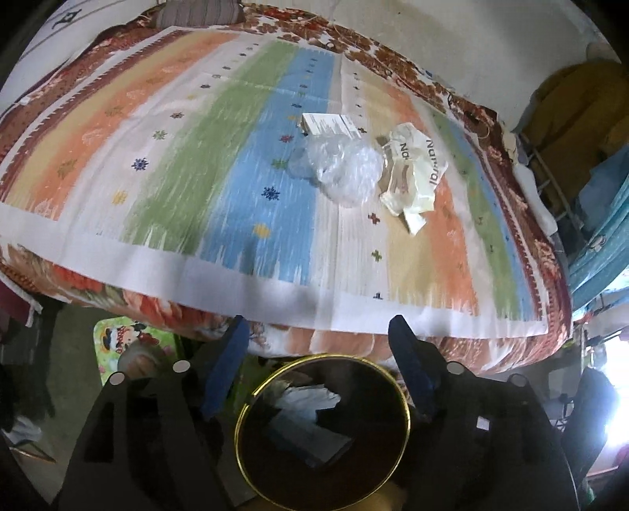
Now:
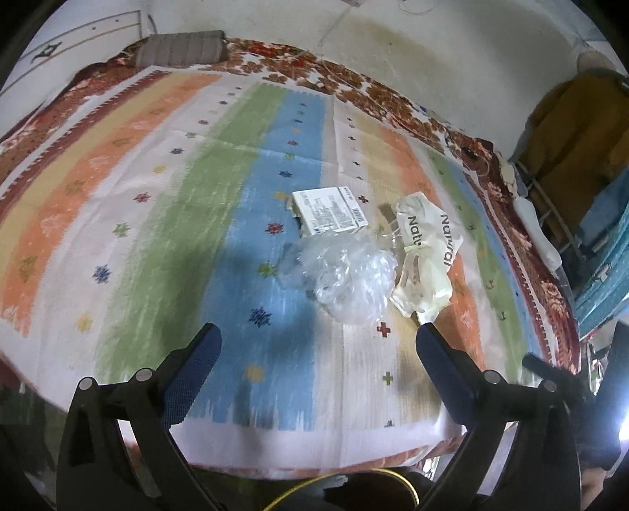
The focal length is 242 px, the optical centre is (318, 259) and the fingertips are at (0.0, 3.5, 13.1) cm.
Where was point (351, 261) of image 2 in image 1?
[345, 150]
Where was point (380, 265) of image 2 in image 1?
[368, 153]
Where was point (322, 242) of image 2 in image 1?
[324, 139]
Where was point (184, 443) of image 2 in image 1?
[192, 286]
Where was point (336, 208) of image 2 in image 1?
[337, 128]
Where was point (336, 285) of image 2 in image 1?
[333, 168]
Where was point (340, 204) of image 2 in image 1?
[341, 126]
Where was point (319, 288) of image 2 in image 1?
[320, 169]
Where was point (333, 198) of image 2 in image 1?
[335, 121]
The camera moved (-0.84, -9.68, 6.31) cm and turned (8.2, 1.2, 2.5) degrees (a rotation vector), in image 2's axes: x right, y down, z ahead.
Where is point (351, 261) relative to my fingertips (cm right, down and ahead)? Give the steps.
Match in image 1: (345, 150)
Lens distortion: too large to triangulate
Depth ~ 22.8 cm
Right of the camera = (x - centre x) * depth / focal length = (351 - 318) * 22.8 / 242 = 3.1 cm
Down from the camera = (y - centre y) * depth / focal length = (261 - 259) * 22.8 / 242 = 0.2 cm
Offset = (right, down, depth) - fingertips = (3.1, 0.2, 22.8) - (0.0, 3.5, 13.1) = (3.1, -3.3, 9.7) cm
Would the fingertips close on that exact spot? no
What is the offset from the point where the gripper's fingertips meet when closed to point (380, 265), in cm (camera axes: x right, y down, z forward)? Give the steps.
Match in image 1: (368, 153)
Lens distortion: too large to triangulate
Depth ~ 22.6 cm
Right of the camera ~ 6.0 cm
Down from the camera ~ 0.5 cm
Offset = (right, down, depth) - fingertips = (6.0, 0.5, 22.6) - (0.0, 3.5, 13.1) = (6.0, -3.0, 9.5) cm
Would the fingertips close on that exact spot? no
